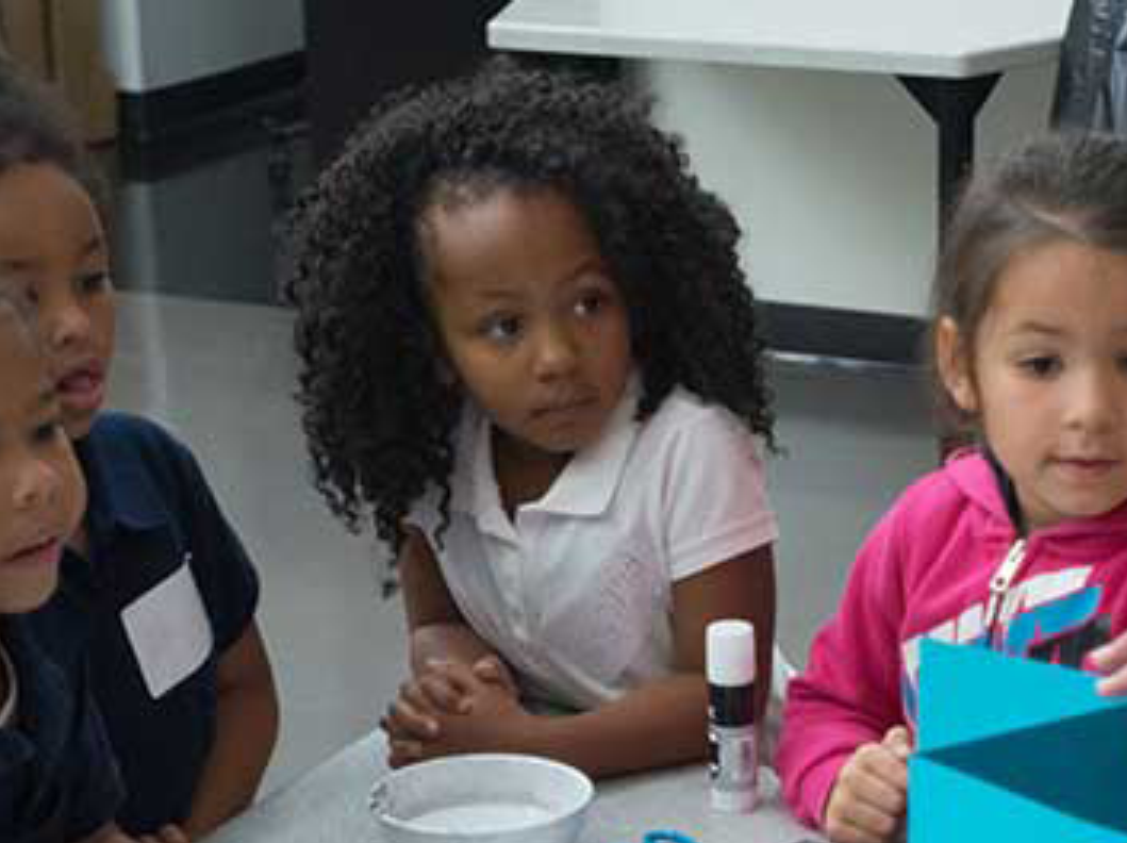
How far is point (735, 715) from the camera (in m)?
2.037
